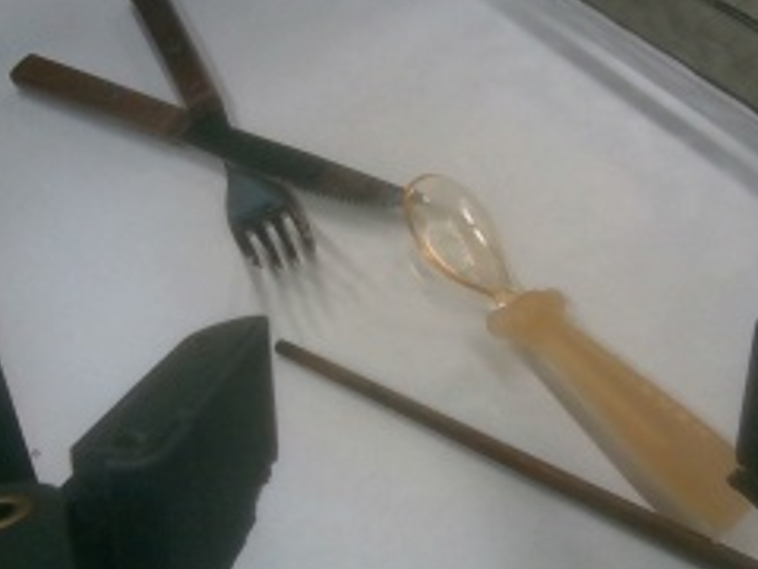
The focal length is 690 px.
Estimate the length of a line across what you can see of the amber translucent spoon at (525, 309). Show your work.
True span ≈ 13.9 cm
Opposite edges: (406, 190), (737, 521)
Span in the image = √((737 − 406)² + (521 − 190)²) = 468 px
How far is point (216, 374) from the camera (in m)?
0.08
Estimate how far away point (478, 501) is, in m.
0.18
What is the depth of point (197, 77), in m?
0.27
